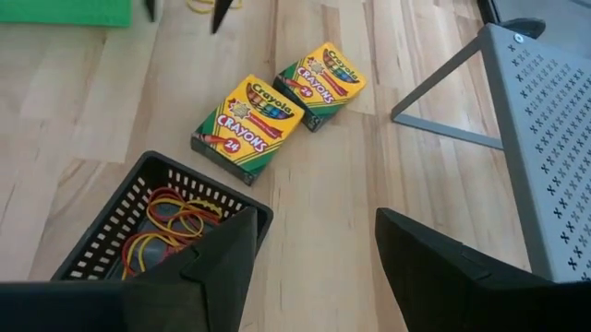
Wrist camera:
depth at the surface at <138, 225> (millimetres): 263
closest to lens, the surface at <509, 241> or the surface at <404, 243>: surface at <404, 243>
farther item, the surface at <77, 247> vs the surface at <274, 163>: surface at <274, 163>
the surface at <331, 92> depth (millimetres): 346
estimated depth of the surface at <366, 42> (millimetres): 436
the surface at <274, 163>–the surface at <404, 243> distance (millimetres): 248
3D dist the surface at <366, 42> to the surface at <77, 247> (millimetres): 421
